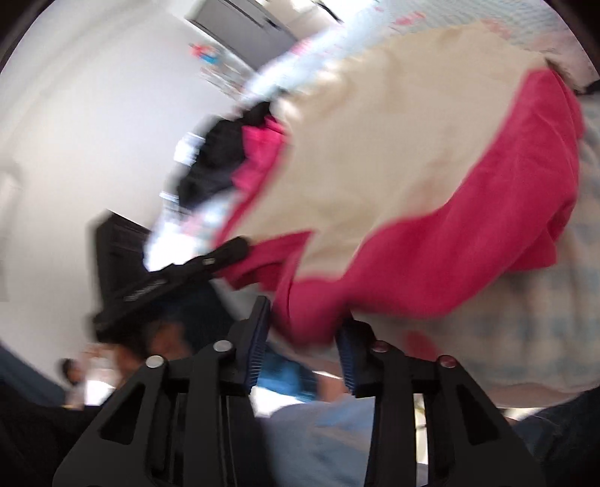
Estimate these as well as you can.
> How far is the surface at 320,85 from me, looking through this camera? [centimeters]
49.8 cm
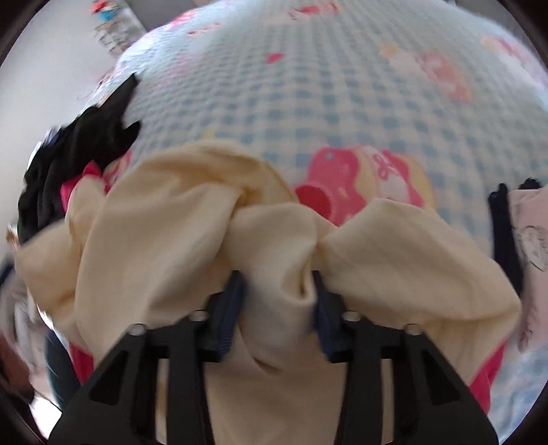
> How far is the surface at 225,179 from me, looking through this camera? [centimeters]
13.9 cm
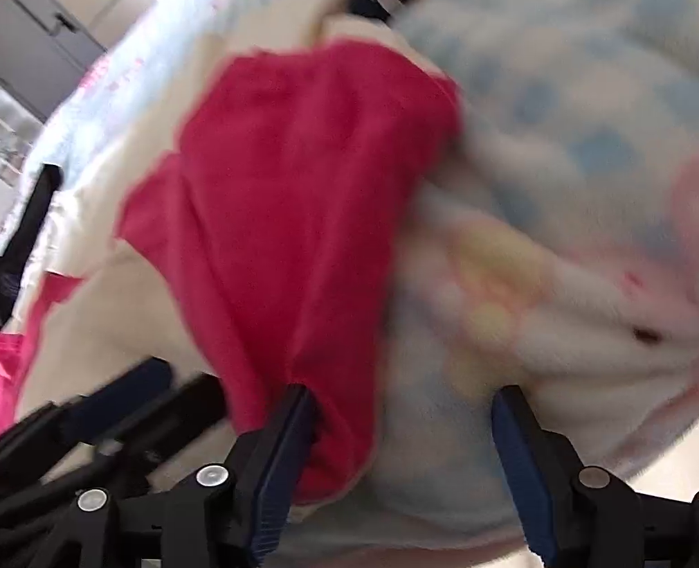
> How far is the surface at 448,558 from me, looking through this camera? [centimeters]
13.5 cm
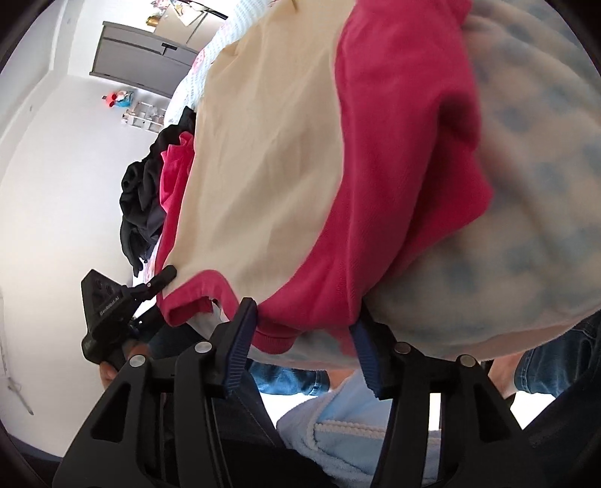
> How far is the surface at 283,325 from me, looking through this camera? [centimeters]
12.0 cm
